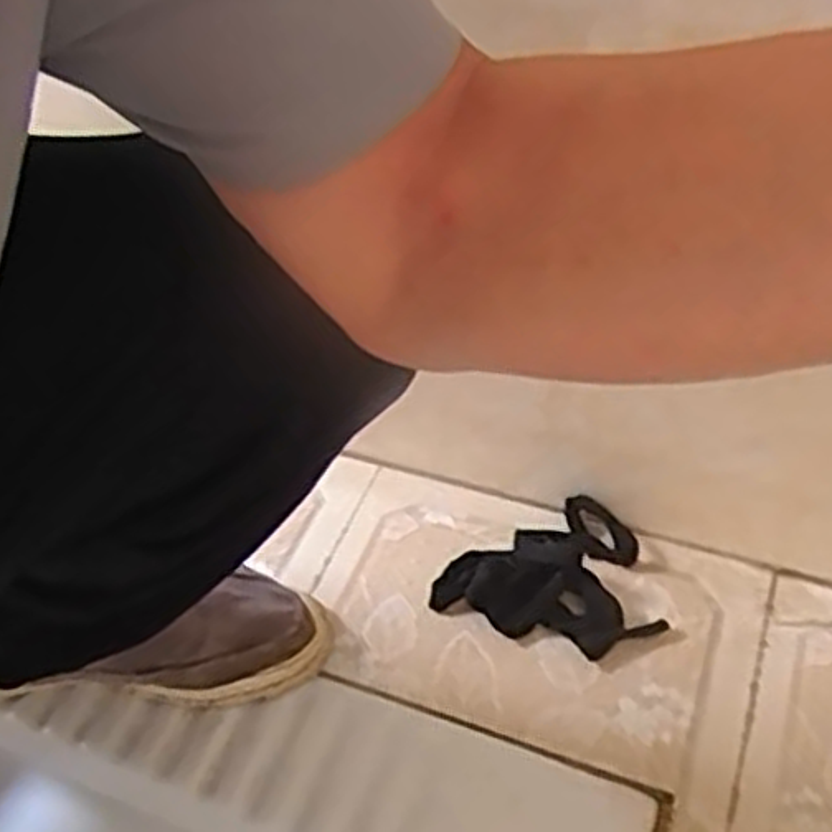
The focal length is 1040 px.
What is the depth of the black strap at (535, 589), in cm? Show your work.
Edge pixels: (434, 611), (629, 528)
Physical size ~ 14.6 cm
Size in the image = sqrt((629 - 434)**2 + (611 - 528)**2) = 212 px
Distance = focal length * physical size / size in the image = 1040 * 14.6 / 212 = 71.6 cm
